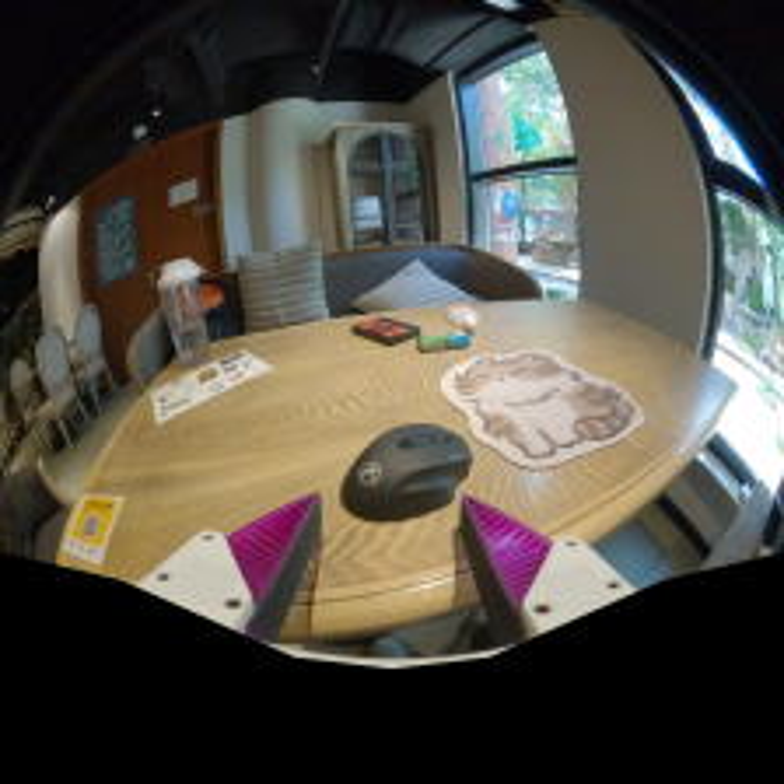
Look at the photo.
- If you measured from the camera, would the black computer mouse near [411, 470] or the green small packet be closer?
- the black computer mouse
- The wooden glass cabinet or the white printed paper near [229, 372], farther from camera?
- the wooden glass cabinet
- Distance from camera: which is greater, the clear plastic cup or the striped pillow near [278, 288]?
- the striped pillow
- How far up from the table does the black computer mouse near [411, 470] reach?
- 3.8 cm
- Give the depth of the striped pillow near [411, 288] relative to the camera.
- 140.3 cm
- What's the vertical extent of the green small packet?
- 1.9 cm
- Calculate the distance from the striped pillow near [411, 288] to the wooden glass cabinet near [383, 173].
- 138.7 cm
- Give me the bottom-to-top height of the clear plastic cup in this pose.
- 20.5 cm
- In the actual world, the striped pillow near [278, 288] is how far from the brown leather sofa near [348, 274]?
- 36.5 cm
